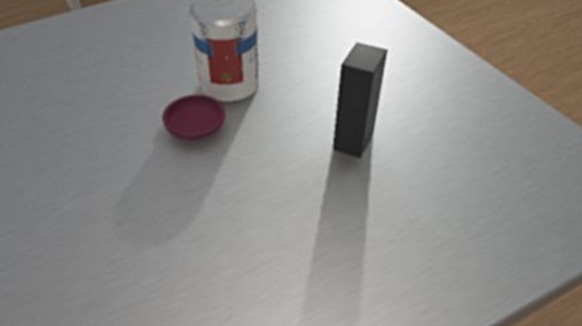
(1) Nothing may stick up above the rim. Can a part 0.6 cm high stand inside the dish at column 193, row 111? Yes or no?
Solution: yes
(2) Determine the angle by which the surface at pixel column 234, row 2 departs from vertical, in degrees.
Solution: 90°
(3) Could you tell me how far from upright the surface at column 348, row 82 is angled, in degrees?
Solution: 0°
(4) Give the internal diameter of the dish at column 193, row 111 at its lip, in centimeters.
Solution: 6.3 cm
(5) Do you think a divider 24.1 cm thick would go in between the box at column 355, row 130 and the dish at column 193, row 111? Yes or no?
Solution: no
